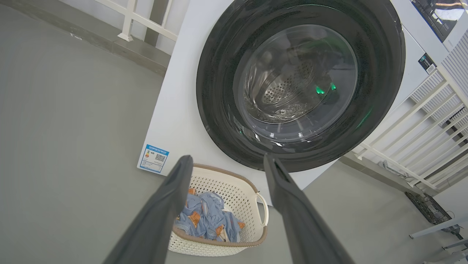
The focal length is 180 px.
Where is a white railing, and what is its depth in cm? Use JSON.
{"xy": [127, 11], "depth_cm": 95.6}
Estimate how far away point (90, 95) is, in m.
0.717
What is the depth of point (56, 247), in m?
0.350
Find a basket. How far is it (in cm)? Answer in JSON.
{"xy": [213, 180], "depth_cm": 58.6}
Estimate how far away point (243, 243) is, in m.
0.422
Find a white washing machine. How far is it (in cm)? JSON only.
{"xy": [288, 69], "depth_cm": 44.9}
